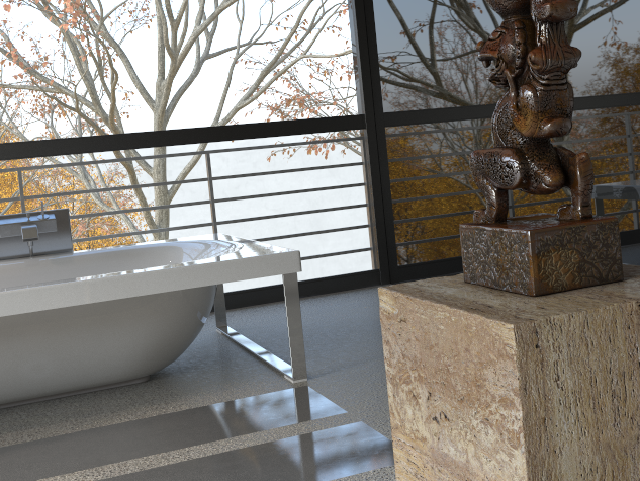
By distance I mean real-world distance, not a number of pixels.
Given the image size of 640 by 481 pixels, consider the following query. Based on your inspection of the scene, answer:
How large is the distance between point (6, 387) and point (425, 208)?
8.11 feet

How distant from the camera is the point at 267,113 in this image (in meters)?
7.24

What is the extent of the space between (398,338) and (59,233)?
3.68 meters

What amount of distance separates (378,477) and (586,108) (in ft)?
6.04

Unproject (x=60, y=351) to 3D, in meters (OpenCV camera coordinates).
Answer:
(-0.97, 0.41, 3.49)

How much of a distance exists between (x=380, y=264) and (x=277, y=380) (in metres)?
2.18

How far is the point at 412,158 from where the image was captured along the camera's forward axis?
5150mm

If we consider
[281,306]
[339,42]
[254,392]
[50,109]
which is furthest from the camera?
[50,109]

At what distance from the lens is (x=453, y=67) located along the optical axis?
453 cm

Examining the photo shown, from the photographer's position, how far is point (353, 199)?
7608 mm

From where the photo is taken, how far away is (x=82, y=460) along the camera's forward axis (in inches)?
113

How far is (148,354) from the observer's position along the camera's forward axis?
3660mm

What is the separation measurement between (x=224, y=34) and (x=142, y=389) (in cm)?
412

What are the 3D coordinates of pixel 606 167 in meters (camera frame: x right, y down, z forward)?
(1.13, -0.29, 3.47)

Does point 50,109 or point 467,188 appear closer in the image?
point 467,188

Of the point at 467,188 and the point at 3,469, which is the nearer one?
the point at 3,469

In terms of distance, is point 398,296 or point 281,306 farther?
point 281,306

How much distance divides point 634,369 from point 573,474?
0.12 metres

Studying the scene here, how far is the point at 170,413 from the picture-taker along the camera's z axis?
10.8ft

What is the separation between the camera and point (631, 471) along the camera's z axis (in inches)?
35.1

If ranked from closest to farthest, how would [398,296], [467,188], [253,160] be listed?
[398,296]
[467,188]
[253,160]

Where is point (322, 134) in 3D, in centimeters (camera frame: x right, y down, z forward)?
(2, -89, 752)

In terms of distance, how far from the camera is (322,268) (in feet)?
24.3
